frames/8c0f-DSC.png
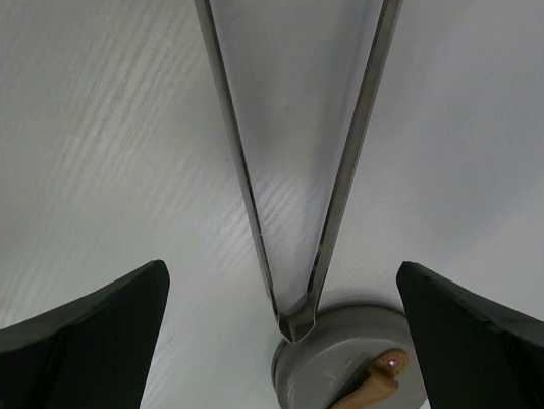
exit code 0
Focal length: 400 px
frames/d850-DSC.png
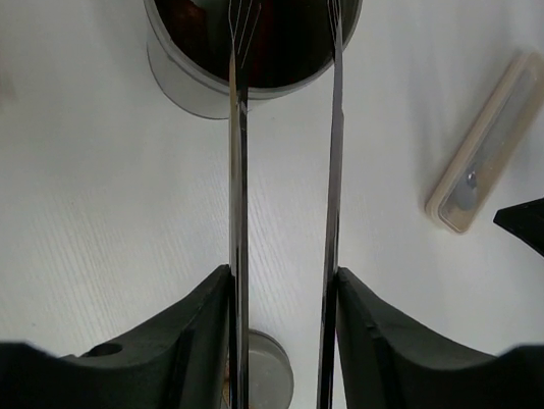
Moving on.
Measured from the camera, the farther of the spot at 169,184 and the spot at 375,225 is the spot at 375,225.
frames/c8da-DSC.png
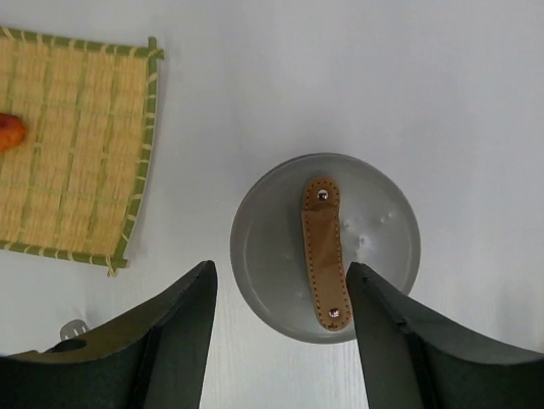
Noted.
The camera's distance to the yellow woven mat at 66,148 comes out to 397mm.
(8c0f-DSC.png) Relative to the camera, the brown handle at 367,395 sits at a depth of 233mm.
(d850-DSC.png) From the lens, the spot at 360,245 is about 390mm away.
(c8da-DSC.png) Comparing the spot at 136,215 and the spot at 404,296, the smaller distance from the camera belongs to the spot at 404,296.
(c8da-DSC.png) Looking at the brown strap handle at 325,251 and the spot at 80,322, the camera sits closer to the brown strap handle at 325,251.
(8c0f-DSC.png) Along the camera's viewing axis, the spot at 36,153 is 202mm out.
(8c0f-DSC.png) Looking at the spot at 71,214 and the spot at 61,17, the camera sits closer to the spot at 61,17.
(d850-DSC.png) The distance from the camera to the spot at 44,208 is 311mm.
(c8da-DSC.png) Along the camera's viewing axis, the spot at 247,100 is 390mm out.
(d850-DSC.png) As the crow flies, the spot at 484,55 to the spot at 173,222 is 350mm.
